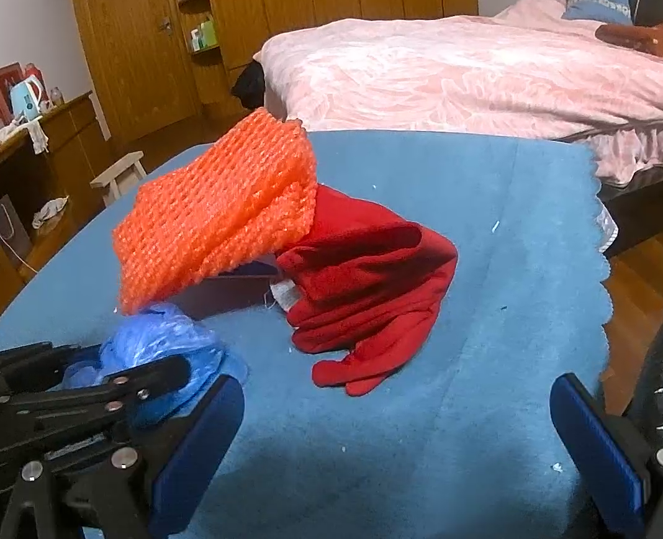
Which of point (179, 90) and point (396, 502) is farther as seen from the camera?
point (179, 90)

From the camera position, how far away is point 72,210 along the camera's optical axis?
4.808 feet

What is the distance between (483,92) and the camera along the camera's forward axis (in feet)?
1.89

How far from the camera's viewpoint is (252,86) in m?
1.63

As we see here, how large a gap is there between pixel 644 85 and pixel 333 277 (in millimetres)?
940

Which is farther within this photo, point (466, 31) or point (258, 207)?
point (466, 31)

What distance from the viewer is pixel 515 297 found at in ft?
0.68

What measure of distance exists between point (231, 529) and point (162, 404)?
7.6 cm

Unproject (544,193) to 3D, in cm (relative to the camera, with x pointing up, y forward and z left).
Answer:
(6.7, 28.4, -18.0)

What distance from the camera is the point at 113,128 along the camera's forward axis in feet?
10.06

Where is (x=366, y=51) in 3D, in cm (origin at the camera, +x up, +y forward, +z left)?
(43.8, 67.7, -5.4)

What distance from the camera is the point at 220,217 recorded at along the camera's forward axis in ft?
0.66

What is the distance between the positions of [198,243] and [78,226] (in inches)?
66.93

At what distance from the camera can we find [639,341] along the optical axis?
2.083 ft

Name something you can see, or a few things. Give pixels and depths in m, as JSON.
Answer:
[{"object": "red cloth", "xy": [372, 278], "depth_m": 0.164}]

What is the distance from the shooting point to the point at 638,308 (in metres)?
0.70

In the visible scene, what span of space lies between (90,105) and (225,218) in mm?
2395

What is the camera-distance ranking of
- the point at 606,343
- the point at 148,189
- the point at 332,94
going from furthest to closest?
the point at 332,94 > the point at 148,189 > the point at 606,343
